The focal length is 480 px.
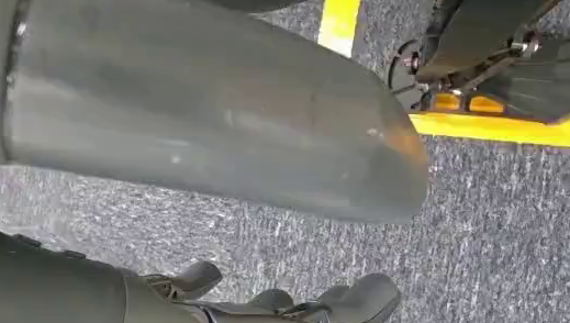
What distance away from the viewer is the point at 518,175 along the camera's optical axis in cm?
54.4

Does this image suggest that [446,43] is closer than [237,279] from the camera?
Yes

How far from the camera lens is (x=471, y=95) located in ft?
1.840

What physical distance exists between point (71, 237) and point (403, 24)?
0.787 m

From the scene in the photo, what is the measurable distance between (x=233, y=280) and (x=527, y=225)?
43.1 cm

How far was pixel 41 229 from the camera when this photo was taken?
3.501 ft

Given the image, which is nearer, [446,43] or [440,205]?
[446,43]

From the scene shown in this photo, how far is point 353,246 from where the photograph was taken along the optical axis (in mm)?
649

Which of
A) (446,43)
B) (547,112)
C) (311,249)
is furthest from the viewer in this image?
(311,249)

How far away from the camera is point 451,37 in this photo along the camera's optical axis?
0.354 m

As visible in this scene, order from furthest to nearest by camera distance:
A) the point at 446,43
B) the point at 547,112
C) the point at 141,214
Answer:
the point at 141,214
the point at 547,112
the point at 446,43

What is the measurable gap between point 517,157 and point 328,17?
13.06 inches

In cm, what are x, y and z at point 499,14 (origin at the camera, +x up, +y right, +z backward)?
(8.8, 12.9, -29.2)

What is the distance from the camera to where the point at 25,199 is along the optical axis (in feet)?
3.661

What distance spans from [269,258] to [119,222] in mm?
363

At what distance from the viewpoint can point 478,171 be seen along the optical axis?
569mm

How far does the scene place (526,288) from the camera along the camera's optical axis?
52.6 centimetres

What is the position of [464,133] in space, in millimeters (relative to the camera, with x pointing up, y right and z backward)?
(34, 216, -582)

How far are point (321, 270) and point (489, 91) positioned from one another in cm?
32.0

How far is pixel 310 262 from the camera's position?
0.682m

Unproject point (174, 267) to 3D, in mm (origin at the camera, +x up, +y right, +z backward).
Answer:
(-186, -195, -824)

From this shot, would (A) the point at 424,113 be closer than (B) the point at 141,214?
Yes

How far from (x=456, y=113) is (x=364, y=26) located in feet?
0.618
